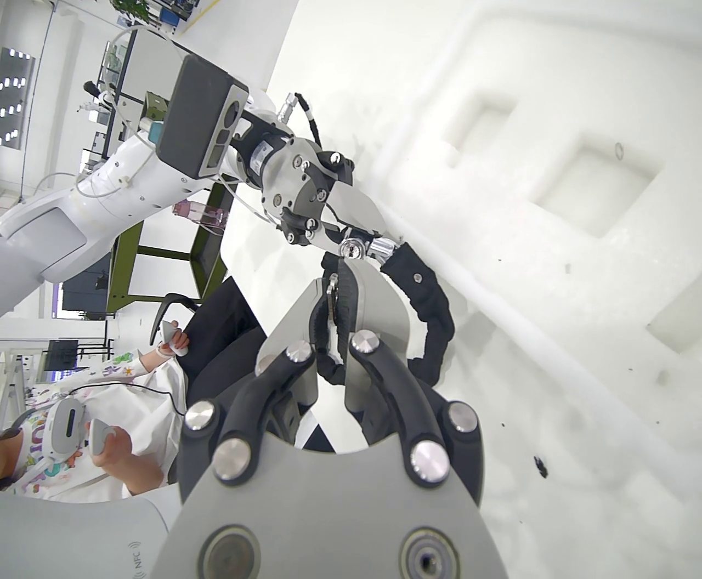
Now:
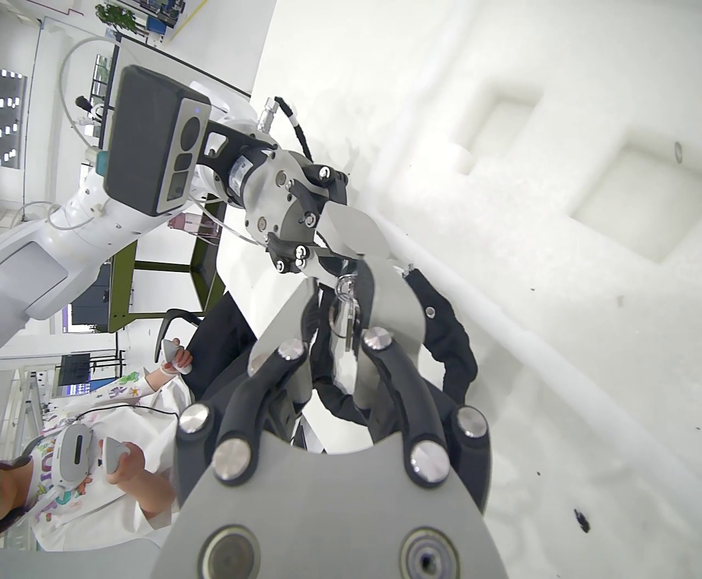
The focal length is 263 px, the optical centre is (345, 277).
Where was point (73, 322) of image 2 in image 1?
[63, 308]
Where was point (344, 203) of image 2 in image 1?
[351, 184]
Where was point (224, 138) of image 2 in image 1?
[249, 124]
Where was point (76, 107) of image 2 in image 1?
[84, 92]
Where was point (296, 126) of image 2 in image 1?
[311, 120]
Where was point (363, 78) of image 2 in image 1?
[371, 83]
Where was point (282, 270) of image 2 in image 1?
[292, 241]
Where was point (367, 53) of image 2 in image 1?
[376, 61]
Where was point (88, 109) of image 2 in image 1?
[95, 95]
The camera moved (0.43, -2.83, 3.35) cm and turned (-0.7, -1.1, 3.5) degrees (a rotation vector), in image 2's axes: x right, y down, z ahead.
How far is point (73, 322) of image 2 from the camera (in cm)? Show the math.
In image 1: (63, 308)
Lens distortion: too large to triangulate
Estimated depth: about 406.7 cm
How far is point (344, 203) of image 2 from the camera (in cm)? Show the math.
In image 1: (351, 184)
Lens distortion: small
With the camera's turn undone = (351, 184) rotated by (0.7, 1.1, -3.5) degrees = (350, 180)
Disparity in y = 180 - 203 = -23 px
Pixels from centre = 180 - 277 = -97 px
Depth = (focal length * move down - pixels from centre * move ahead) / disparity = (263 * (-2.83) - (-97) * 3.35) / (-23) = (-744.29 - (-324.95)) / (-23) = -419.34 / (-23) = 18.2 cm
